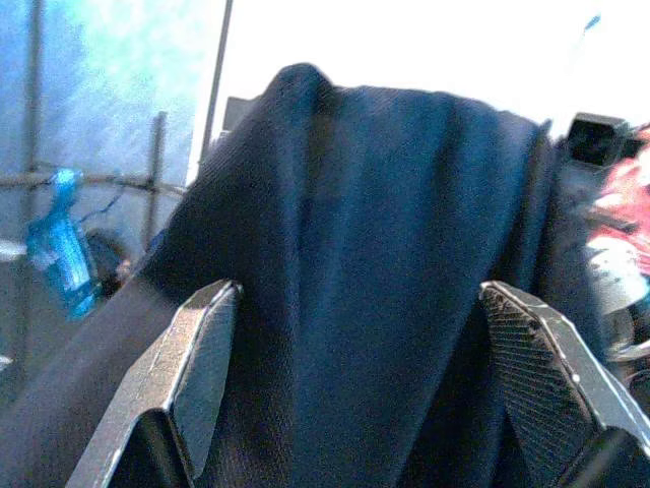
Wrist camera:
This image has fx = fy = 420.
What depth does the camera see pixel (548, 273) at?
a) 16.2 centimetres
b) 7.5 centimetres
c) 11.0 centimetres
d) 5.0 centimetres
c
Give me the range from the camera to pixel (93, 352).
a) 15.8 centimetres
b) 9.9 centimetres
b
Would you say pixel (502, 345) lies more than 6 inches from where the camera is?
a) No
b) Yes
a
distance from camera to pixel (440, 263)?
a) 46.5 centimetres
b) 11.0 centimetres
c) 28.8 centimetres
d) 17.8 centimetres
b
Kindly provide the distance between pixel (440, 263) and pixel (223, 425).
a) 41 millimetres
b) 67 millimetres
b
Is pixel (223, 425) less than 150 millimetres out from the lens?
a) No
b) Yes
b
